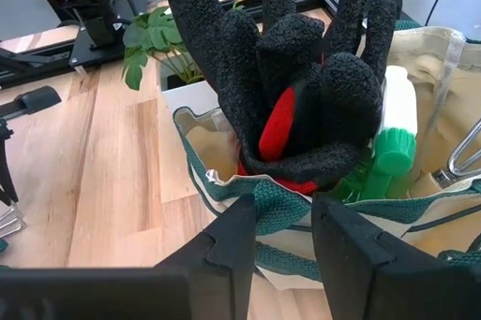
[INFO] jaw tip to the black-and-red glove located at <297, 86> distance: 5 cm
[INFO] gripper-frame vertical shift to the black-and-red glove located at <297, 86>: up by 4 cm
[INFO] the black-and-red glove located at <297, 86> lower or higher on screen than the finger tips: higher
